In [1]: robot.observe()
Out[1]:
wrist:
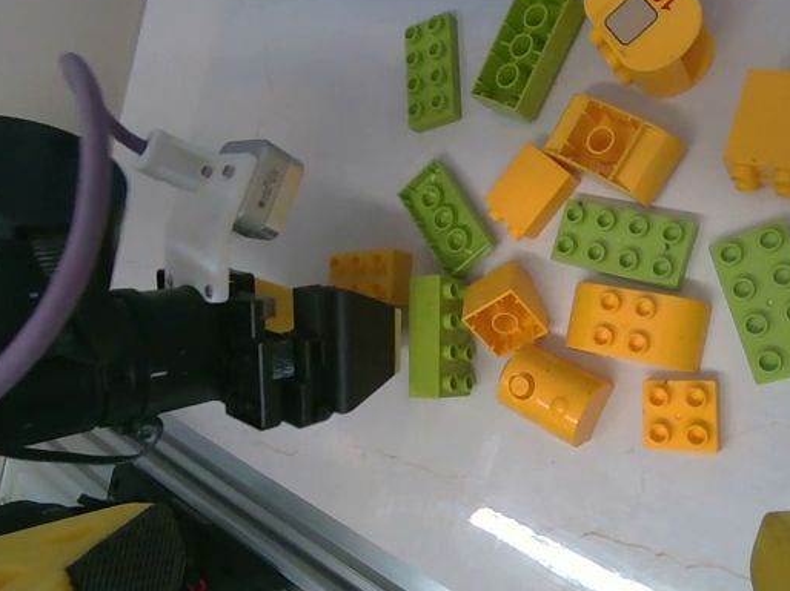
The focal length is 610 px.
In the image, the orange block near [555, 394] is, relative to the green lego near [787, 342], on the left.
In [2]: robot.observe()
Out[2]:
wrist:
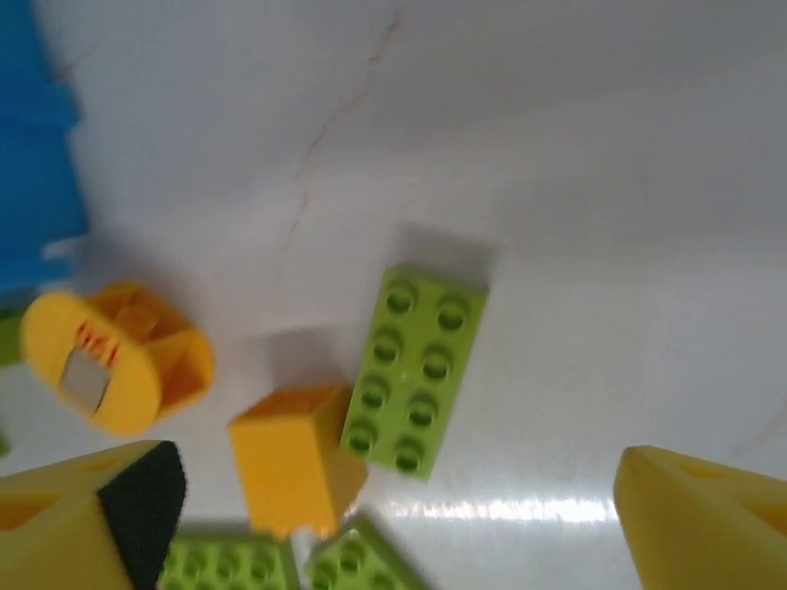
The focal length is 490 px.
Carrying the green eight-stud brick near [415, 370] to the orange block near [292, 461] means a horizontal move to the left in the frame.
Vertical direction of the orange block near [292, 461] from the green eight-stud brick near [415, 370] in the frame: down
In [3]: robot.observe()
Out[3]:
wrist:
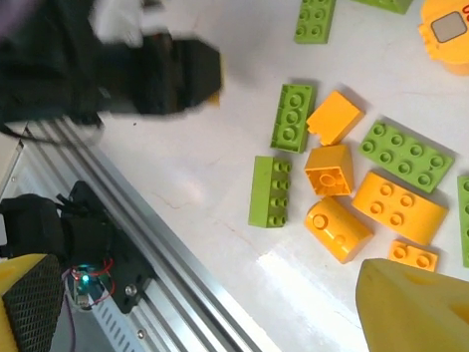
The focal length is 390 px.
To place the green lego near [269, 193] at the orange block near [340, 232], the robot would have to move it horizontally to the right in the image.
